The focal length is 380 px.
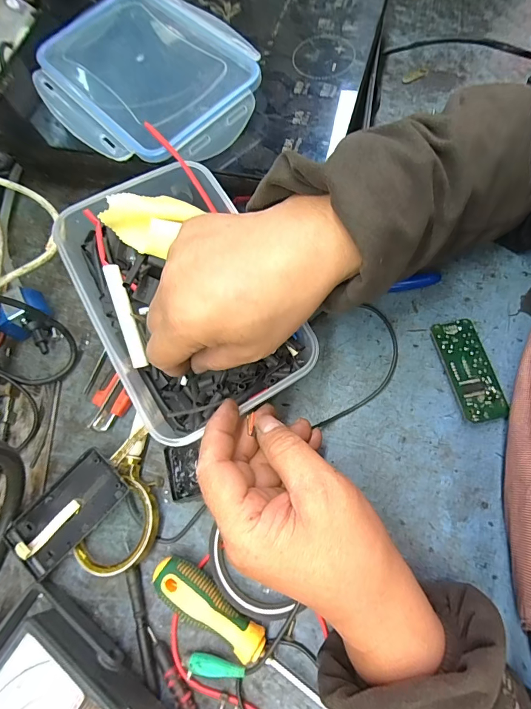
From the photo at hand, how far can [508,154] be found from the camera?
0.831ft

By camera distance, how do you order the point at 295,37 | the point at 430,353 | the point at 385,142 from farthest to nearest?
the point at 295,37
the point at 430,353
the point at 385,142

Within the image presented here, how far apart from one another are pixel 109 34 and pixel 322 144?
0.234m

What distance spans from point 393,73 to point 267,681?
0.589 m

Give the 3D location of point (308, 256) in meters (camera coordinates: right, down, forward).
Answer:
(0.025, -0.057, 0.219)

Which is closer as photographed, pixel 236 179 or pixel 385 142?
pixel 385 142

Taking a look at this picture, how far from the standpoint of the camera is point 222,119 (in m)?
0.315

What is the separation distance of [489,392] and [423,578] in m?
0.147

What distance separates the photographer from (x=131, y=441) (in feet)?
1.022

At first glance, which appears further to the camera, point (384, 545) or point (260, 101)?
point (260, 101)

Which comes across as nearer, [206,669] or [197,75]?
[206,669]

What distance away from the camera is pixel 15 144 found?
37.2 cm

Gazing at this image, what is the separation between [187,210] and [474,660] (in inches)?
12.86

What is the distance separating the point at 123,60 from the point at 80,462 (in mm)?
351

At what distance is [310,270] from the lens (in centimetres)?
21.9

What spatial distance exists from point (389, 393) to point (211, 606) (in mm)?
203

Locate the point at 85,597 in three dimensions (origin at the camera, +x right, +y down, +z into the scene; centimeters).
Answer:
(-13.6, 18.4, 29.6)

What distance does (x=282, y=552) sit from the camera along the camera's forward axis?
0.624 feet

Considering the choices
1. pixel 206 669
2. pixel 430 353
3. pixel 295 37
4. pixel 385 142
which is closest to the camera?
pixel 385 142

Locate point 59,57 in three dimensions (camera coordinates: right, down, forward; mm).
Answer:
(-190, -276, 363)

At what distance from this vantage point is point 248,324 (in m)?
0.218

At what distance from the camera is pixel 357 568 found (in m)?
0.190

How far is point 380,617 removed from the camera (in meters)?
0.190
